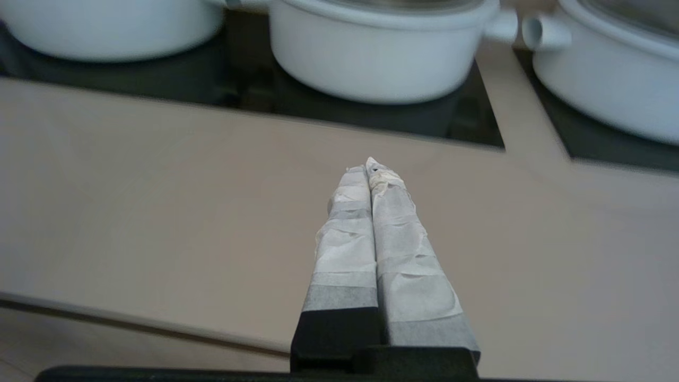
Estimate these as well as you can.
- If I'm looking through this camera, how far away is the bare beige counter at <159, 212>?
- 318 mm
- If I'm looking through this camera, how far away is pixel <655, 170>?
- 413 mm
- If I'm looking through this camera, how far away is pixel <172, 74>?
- 477 mm
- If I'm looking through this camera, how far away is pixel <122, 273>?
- 274 mm
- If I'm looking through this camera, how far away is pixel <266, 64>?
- 512 mm
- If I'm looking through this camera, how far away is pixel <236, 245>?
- 301 mm
